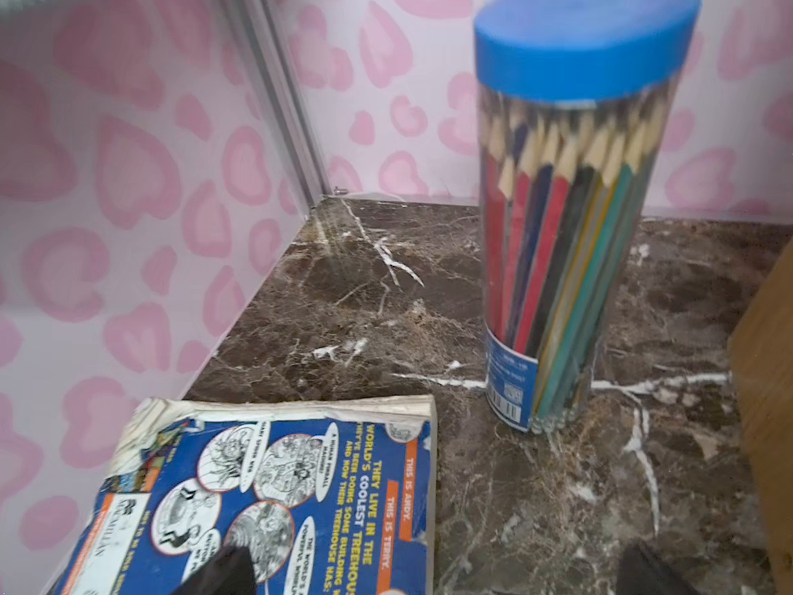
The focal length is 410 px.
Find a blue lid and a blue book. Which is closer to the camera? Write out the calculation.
Blue lid: at (575, 39), depth ≈ 11.5 cm
Blue book: at (304, 482), depth ≈ 23.0 cm
Compare the depths: 11.5 < 23.0
Closer to the camera: blue lid
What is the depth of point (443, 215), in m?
0.414
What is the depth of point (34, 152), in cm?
25.7
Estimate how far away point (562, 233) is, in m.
0.155
